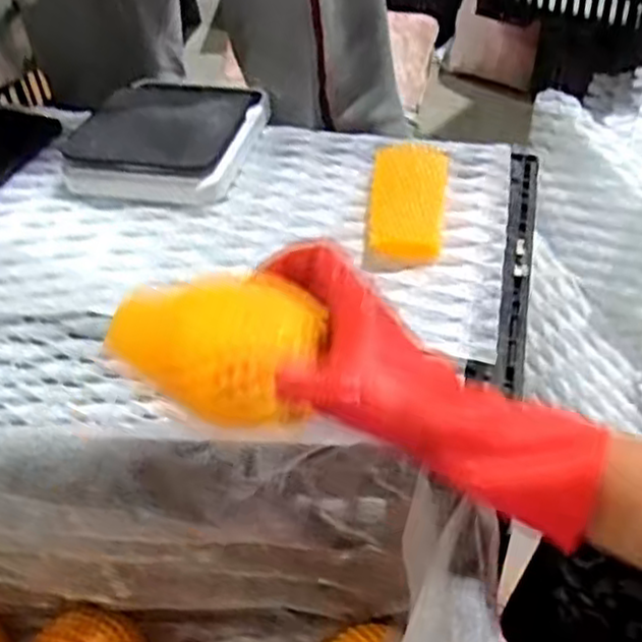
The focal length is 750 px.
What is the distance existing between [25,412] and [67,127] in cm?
37.7

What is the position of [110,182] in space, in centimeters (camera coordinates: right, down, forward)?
(-18.5, -12.0, 70.7)

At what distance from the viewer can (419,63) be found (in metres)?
1.184

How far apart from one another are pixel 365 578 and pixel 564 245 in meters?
0.733

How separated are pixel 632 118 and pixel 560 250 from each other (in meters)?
0.230

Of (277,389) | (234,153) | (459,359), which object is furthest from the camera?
(234,153)

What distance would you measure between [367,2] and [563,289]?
492mm

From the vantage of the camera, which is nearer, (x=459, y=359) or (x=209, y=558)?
(x=209, y=558)

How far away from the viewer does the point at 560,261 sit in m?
1.106

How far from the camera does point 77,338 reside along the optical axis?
23.64 inches

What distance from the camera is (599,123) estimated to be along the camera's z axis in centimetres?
109.9

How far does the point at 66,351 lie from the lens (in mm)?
591

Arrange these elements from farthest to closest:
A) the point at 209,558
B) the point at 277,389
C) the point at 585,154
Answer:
the point at 585,154 → the point at 209,558 → the point at 277,389

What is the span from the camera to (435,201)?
665mm

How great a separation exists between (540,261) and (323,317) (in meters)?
0.827

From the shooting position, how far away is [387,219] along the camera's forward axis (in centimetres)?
62.5

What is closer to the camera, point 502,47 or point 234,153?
point 234,153

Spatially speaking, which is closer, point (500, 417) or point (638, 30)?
point (500, 417)

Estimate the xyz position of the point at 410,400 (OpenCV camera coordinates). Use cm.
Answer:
(4.1, 3.7, 34.3)

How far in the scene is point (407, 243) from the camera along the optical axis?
0.614 meters

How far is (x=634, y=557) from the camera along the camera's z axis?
36.2 cm

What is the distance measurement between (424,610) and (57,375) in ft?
1.107

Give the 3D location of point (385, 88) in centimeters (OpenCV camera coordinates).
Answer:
(7.4, -25.8, 87.3)
